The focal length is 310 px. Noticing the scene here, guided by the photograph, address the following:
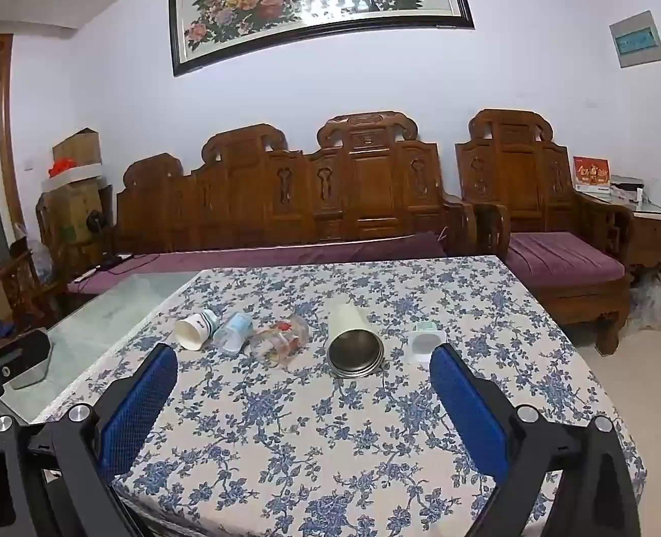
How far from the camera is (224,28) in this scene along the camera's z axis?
4.565ft

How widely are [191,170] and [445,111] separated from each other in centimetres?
154.0

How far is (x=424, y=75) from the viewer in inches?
54.03

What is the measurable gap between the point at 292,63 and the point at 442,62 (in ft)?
2.706

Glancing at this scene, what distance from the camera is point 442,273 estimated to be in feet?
2.706

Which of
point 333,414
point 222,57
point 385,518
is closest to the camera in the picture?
point 385,518

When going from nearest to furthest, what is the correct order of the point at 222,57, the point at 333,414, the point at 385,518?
the point at 385,518
the point at 333,414
the point at 222,57

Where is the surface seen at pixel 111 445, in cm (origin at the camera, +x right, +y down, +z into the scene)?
(-5.7, 4.9, 5.9)

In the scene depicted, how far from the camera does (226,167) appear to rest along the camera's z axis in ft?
5.504

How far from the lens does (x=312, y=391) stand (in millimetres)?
466

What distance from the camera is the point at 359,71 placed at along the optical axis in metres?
1.423

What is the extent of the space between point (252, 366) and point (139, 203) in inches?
72.50

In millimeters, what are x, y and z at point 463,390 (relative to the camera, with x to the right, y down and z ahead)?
(44, 40, 91)

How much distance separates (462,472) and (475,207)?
0.990 meters

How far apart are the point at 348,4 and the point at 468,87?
79.7 cm

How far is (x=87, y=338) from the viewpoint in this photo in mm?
642

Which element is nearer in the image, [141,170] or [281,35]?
[281,35]

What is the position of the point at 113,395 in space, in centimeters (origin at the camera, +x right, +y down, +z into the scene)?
(-6.6, 4.0, 7.3)

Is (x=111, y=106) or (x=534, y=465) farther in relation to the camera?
(x=111, y=106)

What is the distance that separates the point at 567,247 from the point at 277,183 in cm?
149.9

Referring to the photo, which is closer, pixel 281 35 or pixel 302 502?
pixel 302 502

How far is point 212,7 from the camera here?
4.369ft

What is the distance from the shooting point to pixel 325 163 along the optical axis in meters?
1.581
